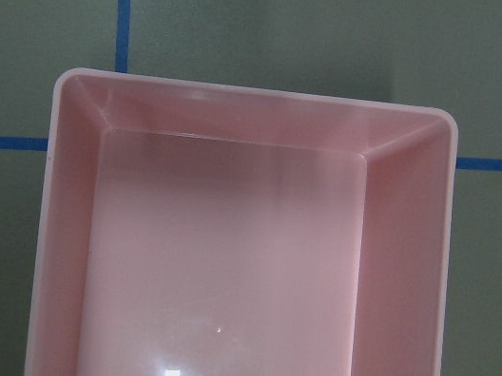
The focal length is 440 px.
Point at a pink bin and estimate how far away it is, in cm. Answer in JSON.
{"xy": [63, 277], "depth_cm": 29.7}
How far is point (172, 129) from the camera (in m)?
0.347
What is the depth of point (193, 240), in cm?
35.6
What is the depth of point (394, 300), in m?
0.318
